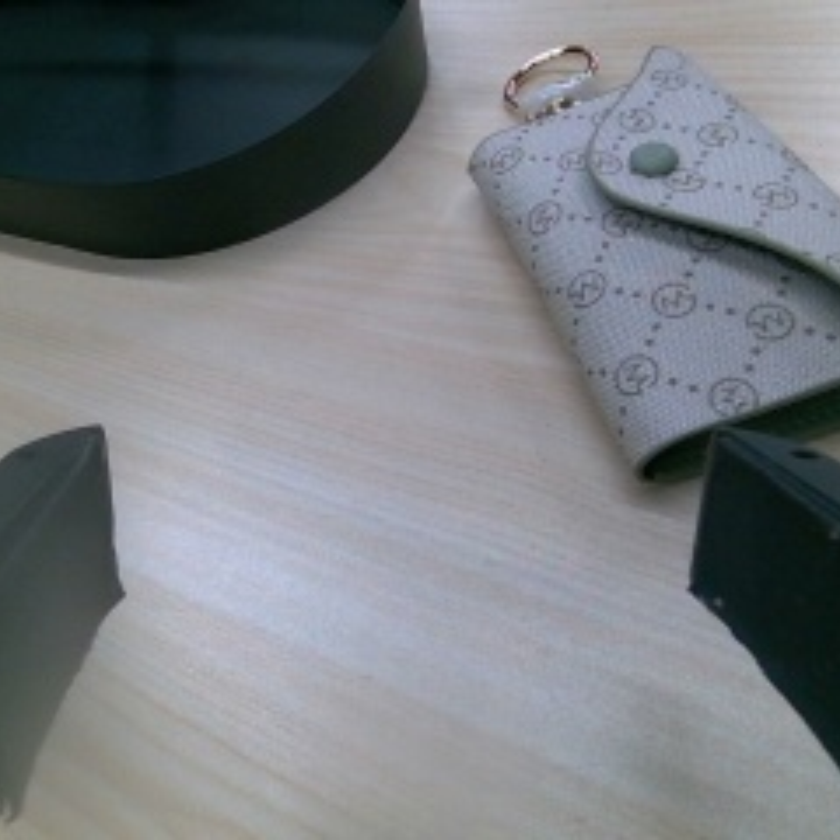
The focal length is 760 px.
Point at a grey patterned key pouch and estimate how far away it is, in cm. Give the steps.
Position in the image: (747, 316)
Opposite edges: (567, 341), (834, 195)
Apparent size = sqrt((834 - 567)^2 + (341 - 195)^2) = 304 px
Physical size: about 6.1 cm
Distance = focal length * physical size / apparent size = 760 * 6.1 / 304 = 15.2 cm
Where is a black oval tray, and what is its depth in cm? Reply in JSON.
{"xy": [110, 127], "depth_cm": 28.2}
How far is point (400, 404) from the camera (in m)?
0.183
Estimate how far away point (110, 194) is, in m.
0.217
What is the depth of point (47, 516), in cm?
8.0
